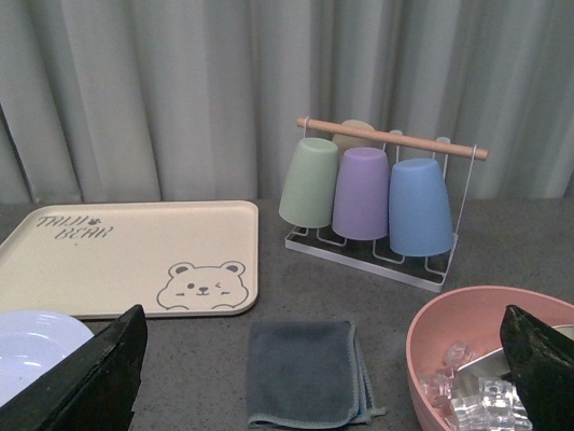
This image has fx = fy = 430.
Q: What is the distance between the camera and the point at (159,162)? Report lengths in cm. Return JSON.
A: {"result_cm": 75.5}
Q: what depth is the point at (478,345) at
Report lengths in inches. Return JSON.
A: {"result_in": 17.0}
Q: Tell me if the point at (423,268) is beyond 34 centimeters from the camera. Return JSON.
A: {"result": true}
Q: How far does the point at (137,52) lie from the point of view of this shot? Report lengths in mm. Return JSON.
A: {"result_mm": 663}
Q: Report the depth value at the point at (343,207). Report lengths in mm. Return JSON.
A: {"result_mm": 564}
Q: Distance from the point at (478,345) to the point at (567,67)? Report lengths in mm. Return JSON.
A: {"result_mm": 542}
